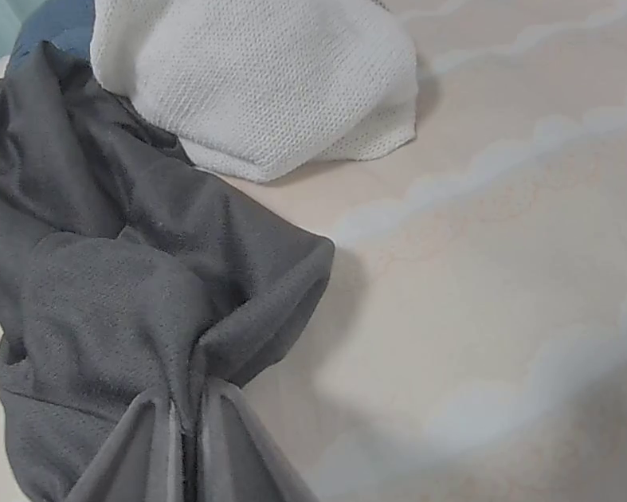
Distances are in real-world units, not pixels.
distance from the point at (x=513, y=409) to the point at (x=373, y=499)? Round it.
The distance is about 4 centimeters.
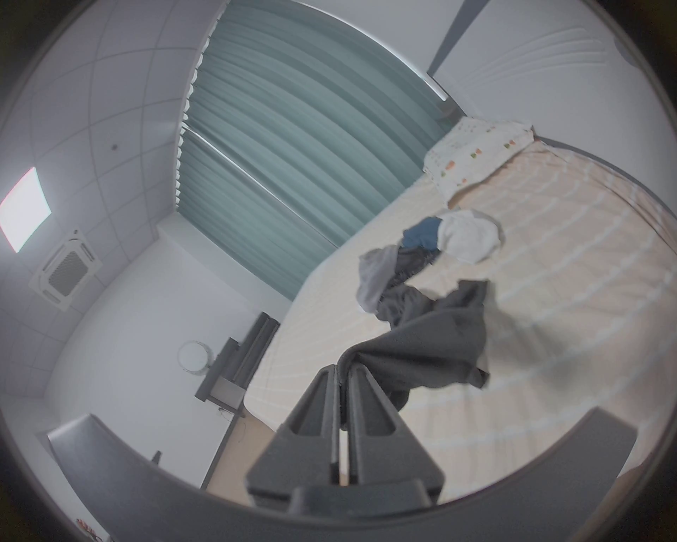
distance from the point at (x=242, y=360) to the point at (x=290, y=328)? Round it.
The distance is about 170 centimeters.
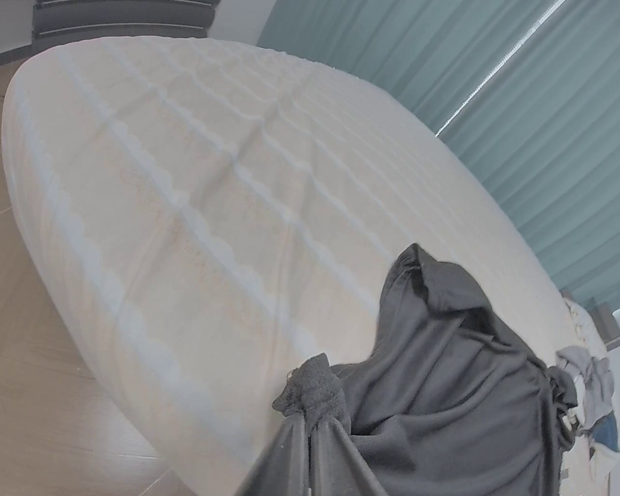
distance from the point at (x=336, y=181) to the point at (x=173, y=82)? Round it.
The distance is about 25 centimeters.
